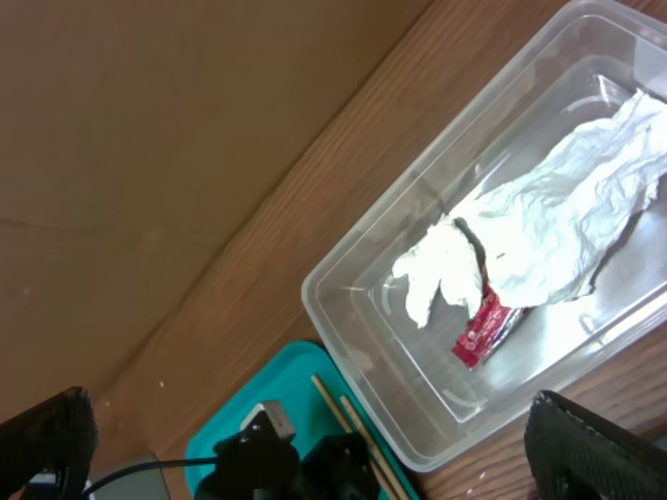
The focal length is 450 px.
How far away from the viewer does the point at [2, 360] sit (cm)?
56.4 centimetres.
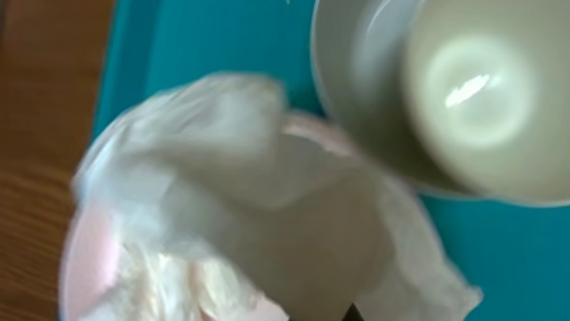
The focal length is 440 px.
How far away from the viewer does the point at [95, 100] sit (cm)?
24.8 centimetres.
